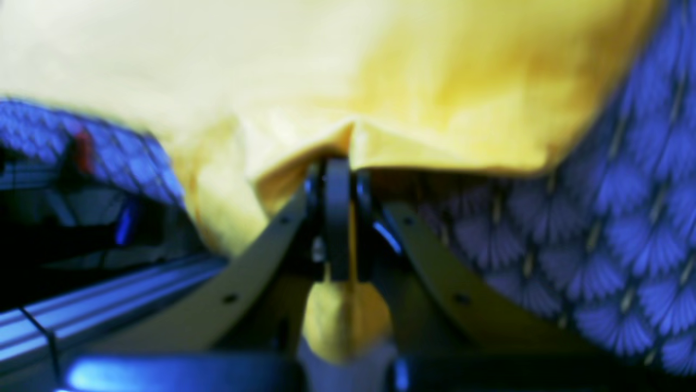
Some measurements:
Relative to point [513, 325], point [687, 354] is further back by 7.2 cm.
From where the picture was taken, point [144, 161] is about 23.2 cm away.
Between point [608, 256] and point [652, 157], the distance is 4.5 cm.
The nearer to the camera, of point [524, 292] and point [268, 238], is point [268, 238].
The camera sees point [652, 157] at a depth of 12.0 cm.
